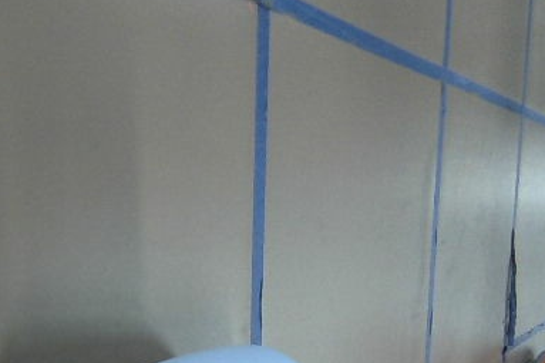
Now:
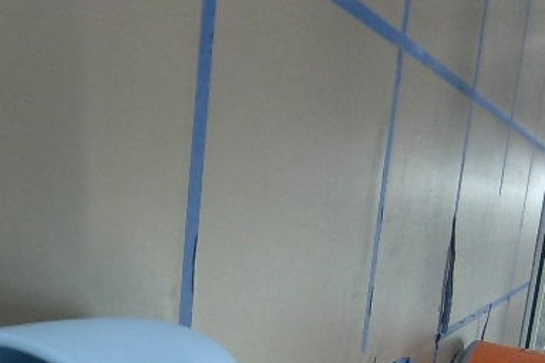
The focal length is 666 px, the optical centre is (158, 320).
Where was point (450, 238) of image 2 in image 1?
[510, 251]
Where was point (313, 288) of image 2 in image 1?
[373, 313]
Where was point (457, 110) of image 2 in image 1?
[507, 128]
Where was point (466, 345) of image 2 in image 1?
[535, 355]
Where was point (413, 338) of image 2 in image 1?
[478, 351]
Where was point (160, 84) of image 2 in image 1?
[223, 153]
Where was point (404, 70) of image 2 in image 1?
[449, 101]
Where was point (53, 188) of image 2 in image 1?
[140, 252]
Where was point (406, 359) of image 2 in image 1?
out of view
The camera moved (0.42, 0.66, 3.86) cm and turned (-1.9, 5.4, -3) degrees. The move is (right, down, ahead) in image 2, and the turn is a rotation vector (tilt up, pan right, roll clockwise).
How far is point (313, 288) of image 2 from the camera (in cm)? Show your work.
In image 1: (373, 313)
Lens distortion: small
Corrected for the turn = (373, 313) rotated by (1.9, -5.4, 3) degrees = (306, 301)
Disparity in y = 301 − 288 = 13 px
Pixels from centre = 301 − 320 = -19 px
Depth = (focal length × move down − pixels from centre × move ahead) / disparity = (666 × 0.66 − (-19) × 3.86) / 13 = (439.56 − (-73.34)) / 13 = 512.9 / 13 = 39.5 cm
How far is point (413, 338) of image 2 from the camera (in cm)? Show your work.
In image 1: (478, 351)
Lens distortion: small
Corrected for the turn = (478, 351) rotated by (1.9, -5.4, 3) degrees = (402, 343)
Disparity in x = 402 − 413 = -11 px
Pixels from centre = 402 − 158 = 244 px
Depth = (focal length × move right − pixels from centre × move ahead) / disparity = (666 × 0.42 − 244 × 3.86) / (-11) = (279.72 − 941.84) / (-11) = -662.12 / (-11) = 60.2 cm
